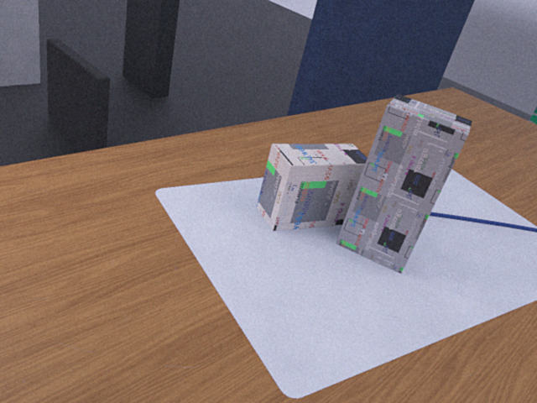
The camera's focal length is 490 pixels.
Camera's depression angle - 31 degrees
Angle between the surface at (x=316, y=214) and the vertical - 0 degrees
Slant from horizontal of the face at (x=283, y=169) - 90 degrees
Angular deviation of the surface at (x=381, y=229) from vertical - 0 degrees
